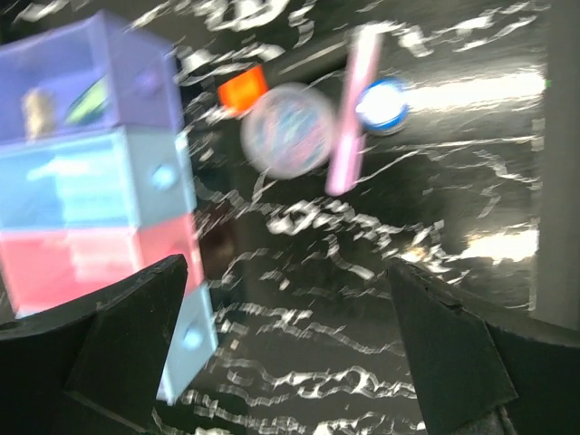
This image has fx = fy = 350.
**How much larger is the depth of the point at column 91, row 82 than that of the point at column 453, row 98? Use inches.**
~3.5 in

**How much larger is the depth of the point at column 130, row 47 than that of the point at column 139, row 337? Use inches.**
~6.2 in

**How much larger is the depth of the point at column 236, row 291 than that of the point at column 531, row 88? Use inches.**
~4.3 in

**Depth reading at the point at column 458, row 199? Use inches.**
~10.2 in

